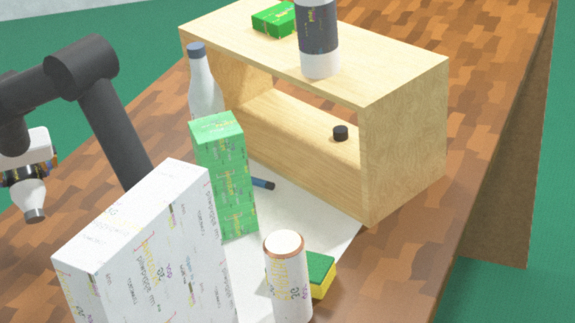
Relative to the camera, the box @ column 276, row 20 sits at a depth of 119 centimetres.
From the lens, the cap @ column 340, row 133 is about 128 centimetres away.
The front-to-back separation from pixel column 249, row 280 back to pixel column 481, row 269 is 121 centimetres.
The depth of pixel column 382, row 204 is 111 centimetres.
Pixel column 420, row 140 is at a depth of 111 centimetres.
